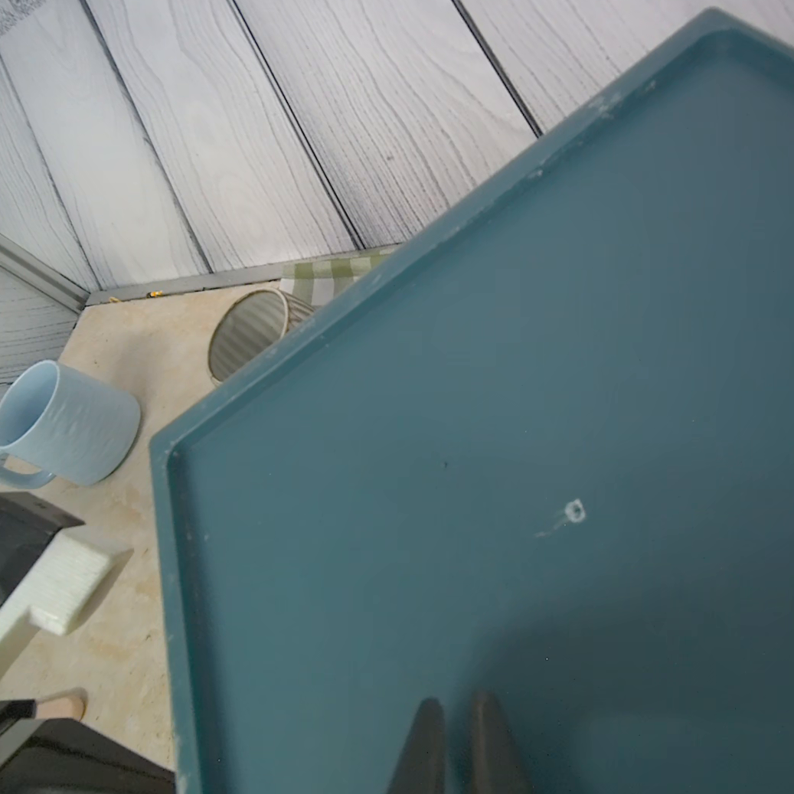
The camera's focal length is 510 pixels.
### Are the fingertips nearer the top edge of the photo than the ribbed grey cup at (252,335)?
no

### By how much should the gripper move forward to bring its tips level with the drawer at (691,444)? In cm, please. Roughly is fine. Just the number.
3

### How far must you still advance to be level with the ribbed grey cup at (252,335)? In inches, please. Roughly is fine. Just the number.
13

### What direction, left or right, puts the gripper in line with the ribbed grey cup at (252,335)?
left

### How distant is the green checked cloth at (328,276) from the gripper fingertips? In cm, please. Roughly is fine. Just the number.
42

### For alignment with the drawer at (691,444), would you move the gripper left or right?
right

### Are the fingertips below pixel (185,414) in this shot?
yes

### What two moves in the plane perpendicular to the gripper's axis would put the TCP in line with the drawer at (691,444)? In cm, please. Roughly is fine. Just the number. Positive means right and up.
(4, 3)

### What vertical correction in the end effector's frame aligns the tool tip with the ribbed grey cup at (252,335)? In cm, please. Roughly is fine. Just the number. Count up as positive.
-5

